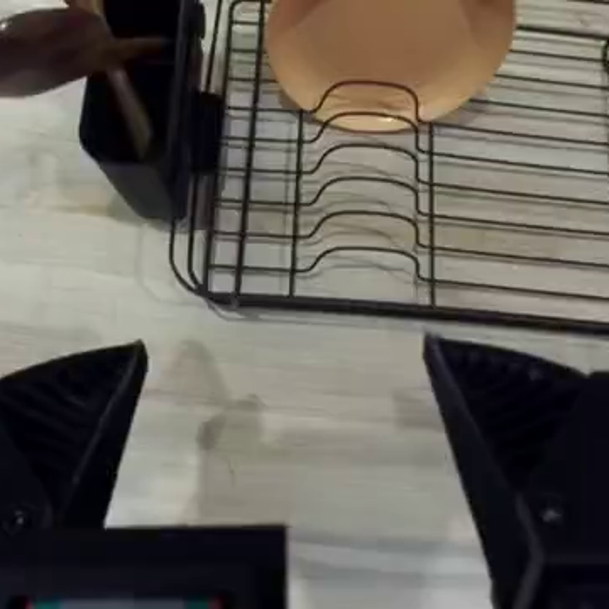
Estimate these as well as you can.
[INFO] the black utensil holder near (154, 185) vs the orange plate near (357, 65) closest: The black utensil holder
